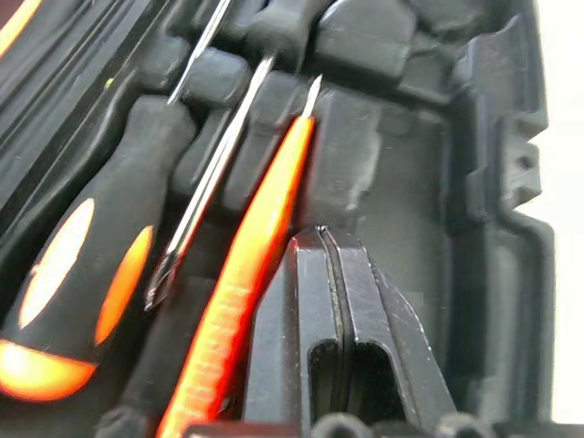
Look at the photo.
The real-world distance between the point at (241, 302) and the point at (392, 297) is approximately 0.035 m.
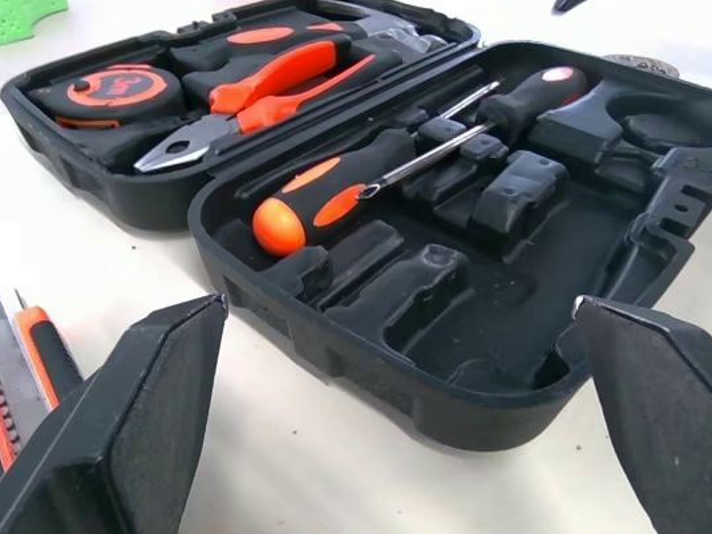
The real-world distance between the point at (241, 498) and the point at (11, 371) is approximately 0.073 m.
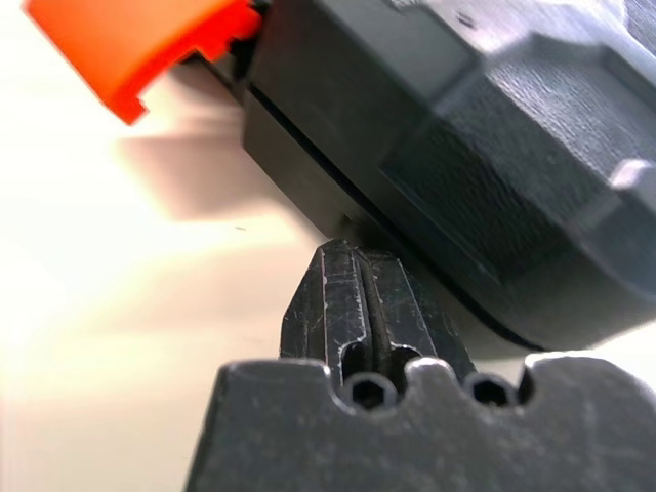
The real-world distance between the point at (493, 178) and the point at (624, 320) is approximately 0.037 m.
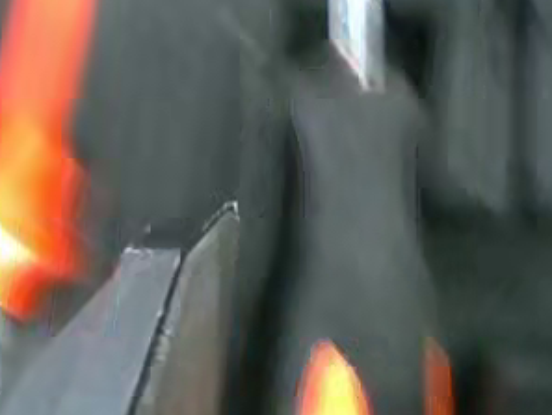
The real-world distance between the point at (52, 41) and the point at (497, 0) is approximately 0.076 m.
